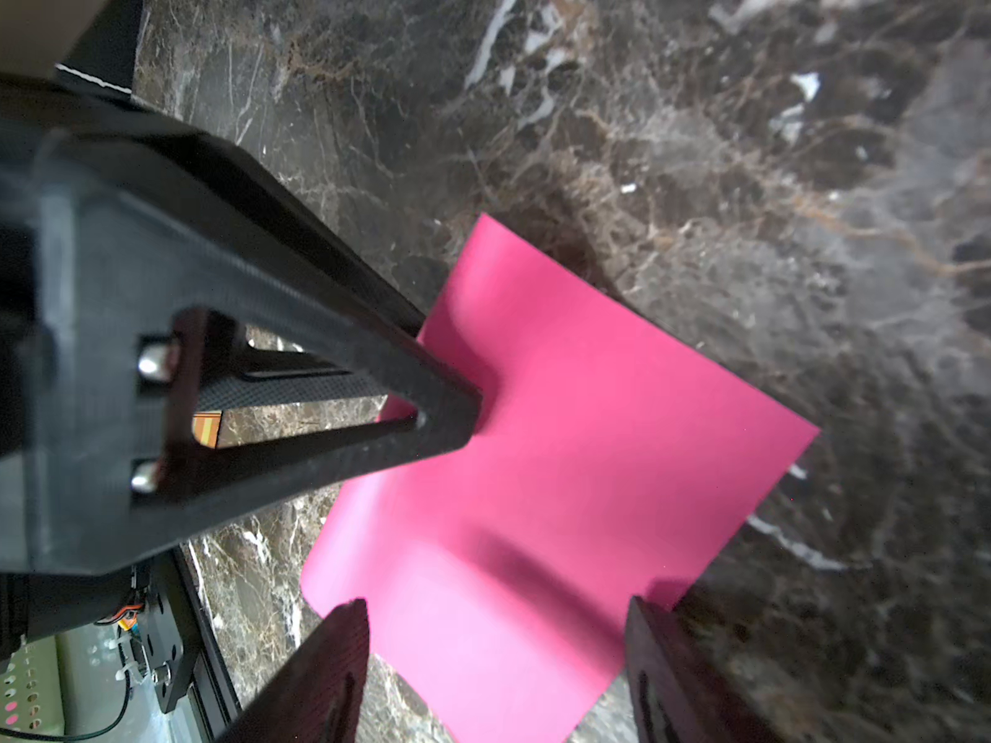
Distance of the pink sheet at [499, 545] from the lens? [centimeters] Roughly is fine.
Answer: 11
